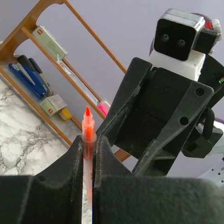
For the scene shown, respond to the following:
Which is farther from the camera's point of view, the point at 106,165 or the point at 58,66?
the point at 58,66

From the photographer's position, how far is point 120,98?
201mm

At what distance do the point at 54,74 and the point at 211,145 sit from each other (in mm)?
636

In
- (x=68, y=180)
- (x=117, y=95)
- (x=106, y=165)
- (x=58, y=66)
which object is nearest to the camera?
(x=68, y=180)

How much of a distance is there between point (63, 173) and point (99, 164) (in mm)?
18

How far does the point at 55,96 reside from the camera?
69.7cm

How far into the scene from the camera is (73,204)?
0.192ft

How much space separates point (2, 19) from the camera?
2.258ft

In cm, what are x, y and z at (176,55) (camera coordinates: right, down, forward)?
(6.8, -6.1, 22.1)

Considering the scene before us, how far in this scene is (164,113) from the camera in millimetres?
216

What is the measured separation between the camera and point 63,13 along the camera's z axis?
31.09 inches

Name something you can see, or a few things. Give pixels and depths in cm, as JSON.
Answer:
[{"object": "orange-red pen", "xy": [88, 129], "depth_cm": 12.0}]

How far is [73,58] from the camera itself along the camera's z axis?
0.81 meters

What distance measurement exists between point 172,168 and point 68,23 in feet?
2.35

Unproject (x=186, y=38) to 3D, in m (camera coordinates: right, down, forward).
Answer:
(0.073, -0.072, 0.204)

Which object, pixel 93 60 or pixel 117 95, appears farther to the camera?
pixel 93 60

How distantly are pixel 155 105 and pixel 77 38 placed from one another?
67.1 cm

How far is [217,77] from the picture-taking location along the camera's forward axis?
268 millimetres
